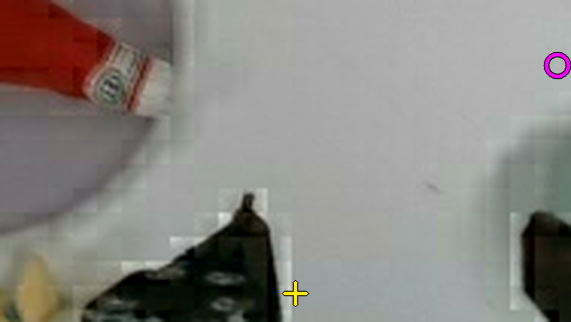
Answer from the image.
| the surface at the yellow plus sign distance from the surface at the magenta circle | 0.206 m |
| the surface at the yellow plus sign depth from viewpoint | 0.569 m |
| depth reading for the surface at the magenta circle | 0.568 m |
